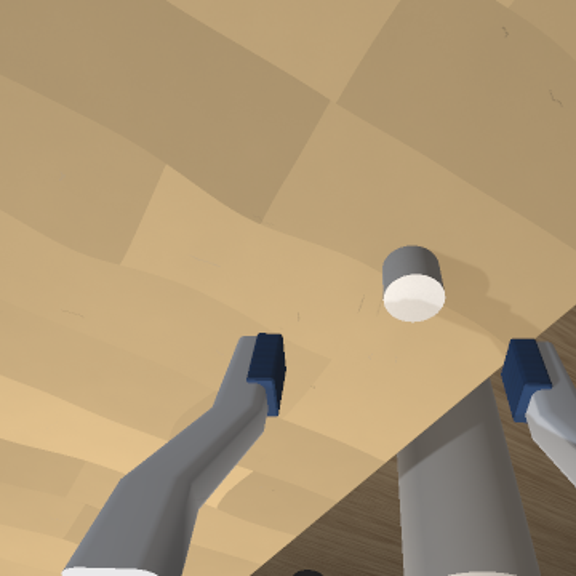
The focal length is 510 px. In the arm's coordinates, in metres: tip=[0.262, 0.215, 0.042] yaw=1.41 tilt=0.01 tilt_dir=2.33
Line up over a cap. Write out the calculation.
Cap: at (412, 284)
Spot straight below the gripper: (387, 245)
Offset right in the picture ≈ 0.008 m
Offset up in the picture ≈ -0.004 m
Picture right, in the arm's axes = (cos(yaw), sin(yaw)) = (cos(1.41), sin(1.41)) = (0.160, 0.987)
Picture up, in the arm's axes = (-sin(yaw), cos(yaw)) = (-0.987, 0.160)
Move = offset right × picture right + offset up × picture up = 0.008 × (0.160, 0.987) + (-0.004) × (-0.987, 0.160) = (0.005, 0.007) m
Target = tip + move = (0.262, 0.215) + (0.005, 0.007) = (0.267, 0.222) m
Distance to move = √(0.005² + 0.007²) = 0.009 m
Already lined up (within 0.02 m)? 0.009 < 0.02, so yes
